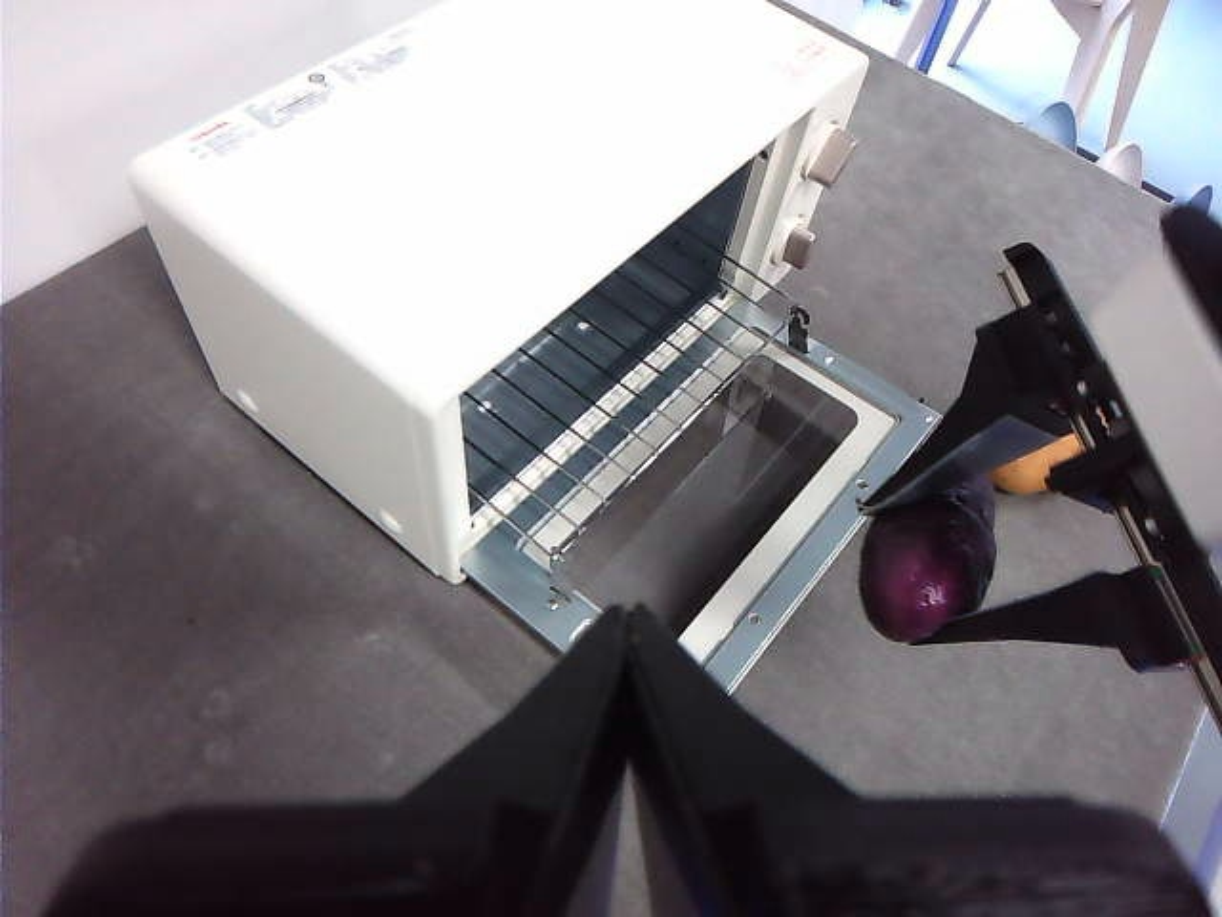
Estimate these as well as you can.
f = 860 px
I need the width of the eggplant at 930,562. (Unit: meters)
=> 0.051 m.
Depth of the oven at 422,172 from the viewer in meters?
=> 0.416 m.
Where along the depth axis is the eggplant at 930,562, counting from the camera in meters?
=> 0.306 m.
